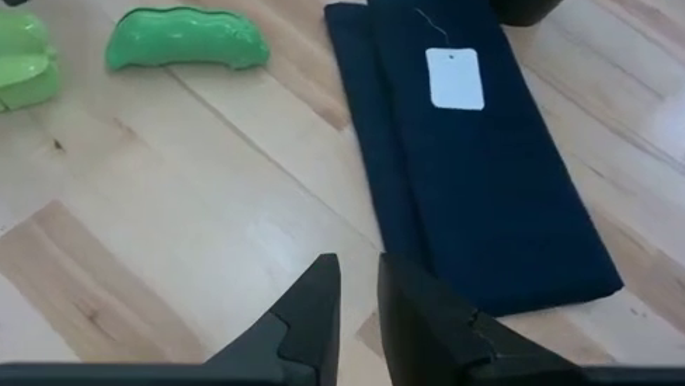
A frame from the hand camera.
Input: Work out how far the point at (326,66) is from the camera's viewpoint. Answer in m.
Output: 0.302 meters
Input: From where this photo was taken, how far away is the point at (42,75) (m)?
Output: 0.217 meters
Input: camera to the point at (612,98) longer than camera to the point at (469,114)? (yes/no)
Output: yes
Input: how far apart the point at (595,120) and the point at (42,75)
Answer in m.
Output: 0.354 meters
